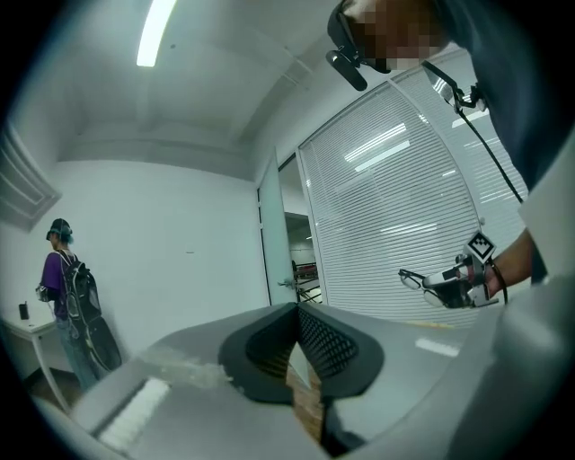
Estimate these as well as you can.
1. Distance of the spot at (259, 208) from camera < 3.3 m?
Yes.
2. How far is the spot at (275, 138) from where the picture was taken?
~160.0 cm.
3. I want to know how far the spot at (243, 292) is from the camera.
~150.3 cm.
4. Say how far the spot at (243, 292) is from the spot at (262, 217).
~98.1 cm.
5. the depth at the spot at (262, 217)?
~179.0 cm.
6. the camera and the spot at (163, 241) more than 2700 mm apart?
No.
